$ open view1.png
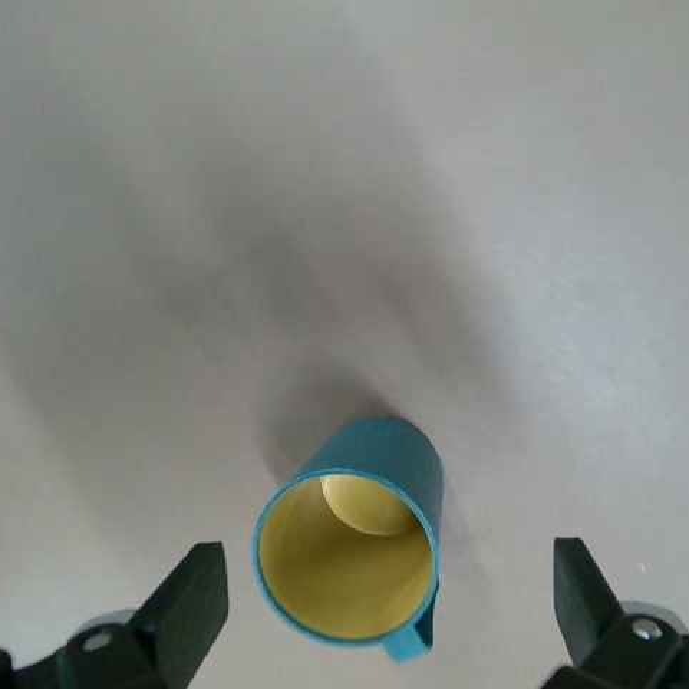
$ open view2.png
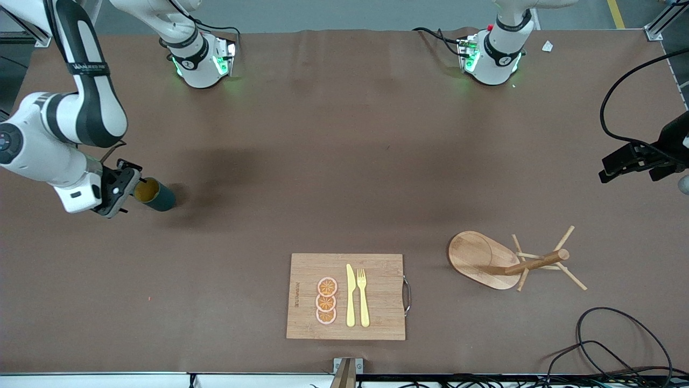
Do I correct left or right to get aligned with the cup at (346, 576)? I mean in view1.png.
left

